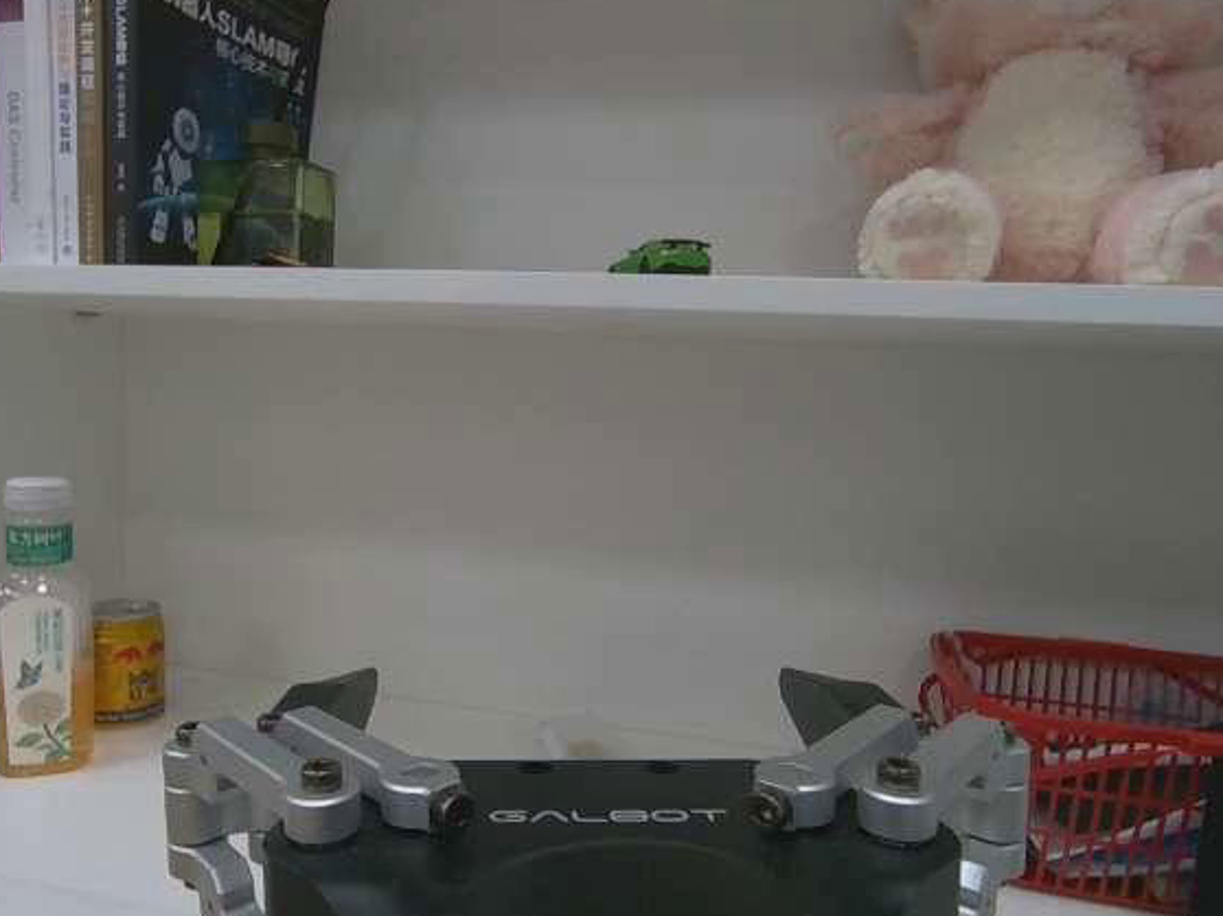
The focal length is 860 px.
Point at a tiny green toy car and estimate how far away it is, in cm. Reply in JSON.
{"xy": [660, 259], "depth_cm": 46.8}
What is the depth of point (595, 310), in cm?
47.4
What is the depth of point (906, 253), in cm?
45.6
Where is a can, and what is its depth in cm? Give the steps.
Pixel: (128, 656)
Edge pixels: (129, 599), (129, 719)
Span in pixels = 719 - 599 = 120 px
Physical span ≈ 9.5 cm
Depth = focal length * physical span / span in pixels = 860 * 9.5 / 120 = 68.1 cm
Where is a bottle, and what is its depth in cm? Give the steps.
Pixel: (42, 630)
Edge pixels: (40, 476), (44, 774)
Span in pixels = sqrt((44 - 40)^2 + (774 - 476)^2) = 298 px
Physical span ≈ 20.7 cm
Depth = focal length * physical span / span in pixels = 860 * 20.7 / 298 = 59.7 cm
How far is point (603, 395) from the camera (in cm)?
69.9
